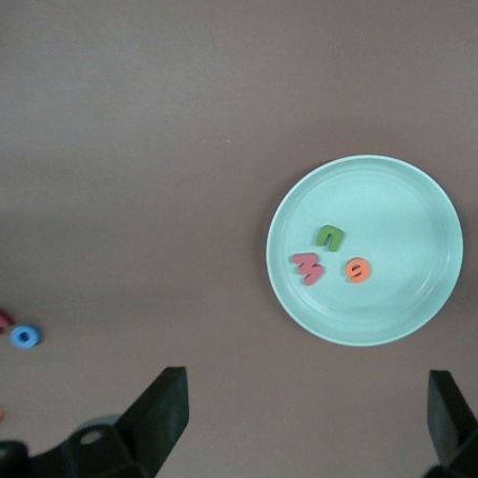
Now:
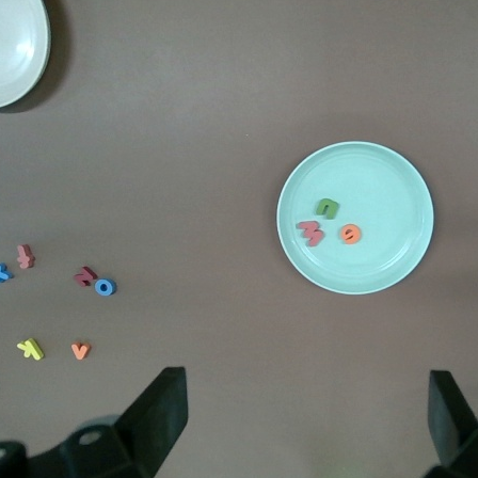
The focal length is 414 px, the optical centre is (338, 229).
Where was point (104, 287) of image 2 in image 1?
[24, 336]
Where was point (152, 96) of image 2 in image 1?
[96, 86]
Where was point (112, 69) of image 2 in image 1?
[39, 47]
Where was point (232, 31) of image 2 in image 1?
[209, 4]
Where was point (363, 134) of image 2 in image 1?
[377, 145]
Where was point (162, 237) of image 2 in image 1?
[109, 273]
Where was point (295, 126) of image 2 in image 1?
[290, 132]
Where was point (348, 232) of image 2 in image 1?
[355, 267]
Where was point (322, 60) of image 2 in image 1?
[328, 48]
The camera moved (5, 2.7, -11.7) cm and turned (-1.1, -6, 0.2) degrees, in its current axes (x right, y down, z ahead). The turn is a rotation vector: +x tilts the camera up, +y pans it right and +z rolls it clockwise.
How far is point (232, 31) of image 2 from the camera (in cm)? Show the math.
Match in image 1: (209, 4)
Lens distortion: small
With the camera's turn undone = (209, 4) rotated by (1.1, 6, -0.2) degrees = (253, 0)
Shift in y = 0 - 31 = -31 px
Pixels from centre = 0 - 229 = -229 px
Depth = (focal length × move down - pixels from centre × move ahead) / shift = (414 × 2.7 - (-229) × (-11.7)) / (-31) = (1117.8 - 2679.3) / (-31) = -1561.5 / (-31) = 50.4 cm
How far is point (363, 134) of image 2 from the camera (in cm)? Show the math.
Match in image 1: (377, 145)
Lens distortion: small
With the camera's turn undone = (377, 145) rotated by (1.1, 6, -0.2) degrees = (421, 135)
Shift in x = 421 - 363 = 58 px
Pixels from centre = 421 - 338 = 83 px
Depth = (focal length × move right - pixels from centre × move ahead) / shift = (414 × 5 - 83 × (-11.7)) / 58 = (2070 - (-971.1)) / 58 = 3041.1 / 58 = 52.4 cm
